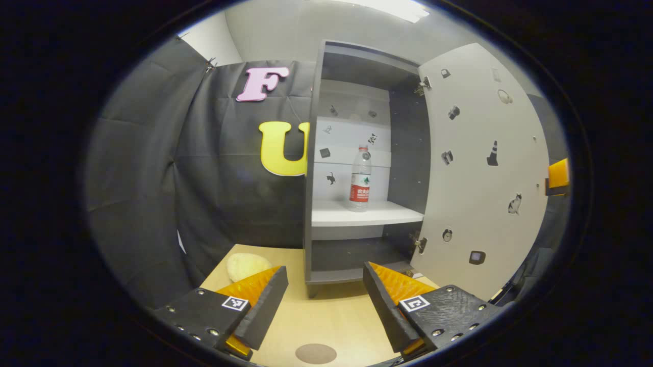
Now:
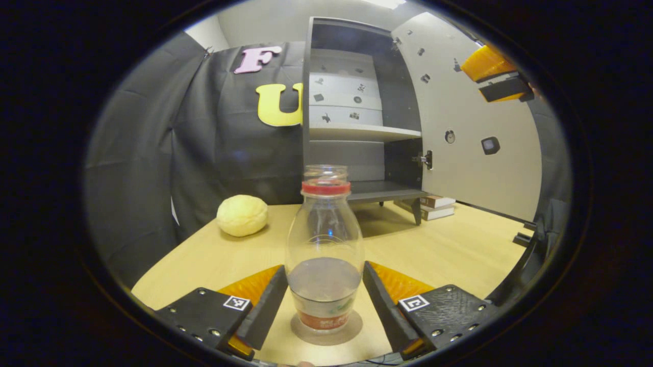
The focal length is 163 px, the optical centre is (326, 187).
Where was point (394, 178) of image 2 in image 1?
[390, 238]
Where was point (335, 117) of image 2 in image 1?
[340, 178]
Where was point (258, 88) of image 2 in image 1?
[261, 126]
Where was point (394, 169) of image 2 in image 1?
[392, 232]
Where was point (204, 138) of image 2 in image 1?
[207, 179]
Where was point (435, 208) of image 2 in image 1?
hidden
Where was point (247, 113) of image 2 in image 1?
[249, 156]
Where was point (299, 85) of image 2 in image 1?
[305, 126]
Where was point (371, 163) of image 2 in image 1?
hidden
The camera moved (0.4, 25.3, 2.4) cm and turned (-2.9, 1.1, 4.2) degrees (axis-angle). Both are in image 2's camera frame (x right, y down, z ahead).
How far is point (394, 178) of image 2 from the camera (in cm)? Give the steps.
Same point in image 1: (390, 238)
Lens distortion: too large to triangulate
Estimated depth ≈ 63.7 cm
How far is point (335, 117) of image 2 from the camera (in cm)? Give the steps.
Same point in image 1: (340, 178)
Lens distortion: too large to triangulate
Estimated depth ≈ 65.1 cm
